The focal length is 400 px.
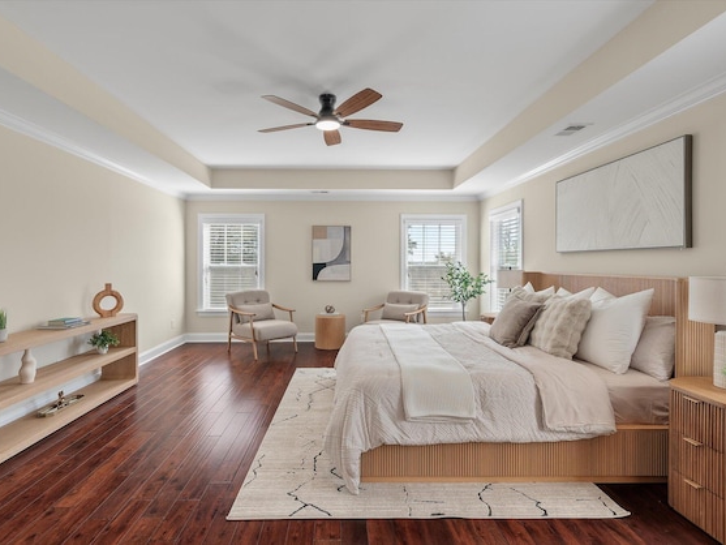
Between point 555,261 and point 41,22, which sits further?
point 555,261

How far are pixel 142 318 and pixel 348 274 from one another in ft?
10.5

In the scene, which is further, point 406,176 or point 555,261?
point 406,176

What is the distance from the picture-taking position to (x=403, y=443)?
2378mm

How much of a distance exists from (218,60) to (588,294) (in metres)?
3.55

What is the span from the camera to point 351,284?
22.8 feet

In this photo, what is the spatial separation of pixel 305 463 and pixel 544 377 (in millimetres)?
1665

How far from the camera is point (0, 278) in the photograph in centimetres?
317

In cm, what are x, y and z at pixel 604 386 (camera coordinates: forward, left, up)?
(249, -150, -71)

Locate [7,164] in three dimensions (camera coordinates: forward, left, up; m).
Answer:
(3.21, 2.89, 0.87)

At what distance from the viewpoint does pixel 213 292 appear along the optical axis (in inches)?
272

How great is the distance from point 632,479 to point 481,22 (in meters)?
2.99

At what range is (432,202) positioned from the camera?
695 centimetres

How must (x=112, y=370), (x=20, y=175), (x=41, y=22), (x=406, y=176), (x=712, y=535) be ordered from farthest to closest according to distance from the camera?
(x=406, y=176) → (x=112, y=370) → (x=20, y=175) → (x=41, y=22) → (x=712, y=535)

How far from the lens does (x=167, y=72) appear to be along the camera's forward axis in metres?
3.08

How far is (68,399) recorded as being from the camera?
3638 mm

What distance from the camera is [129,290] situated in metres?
5.09

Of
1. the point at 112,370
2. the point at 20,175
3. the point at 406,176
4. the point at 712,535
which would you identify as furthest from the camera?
the point at 406,176

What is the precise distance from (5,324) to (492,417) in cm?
354

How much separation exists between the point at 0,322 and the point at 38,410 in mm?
1026

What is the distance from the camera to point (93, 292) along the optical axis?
4.36 meters

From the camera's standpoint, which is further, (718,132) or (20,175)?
(20,175)

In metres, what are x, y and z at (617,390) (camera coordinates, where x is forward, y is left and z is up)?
(2.49, -1.57, -0.73)
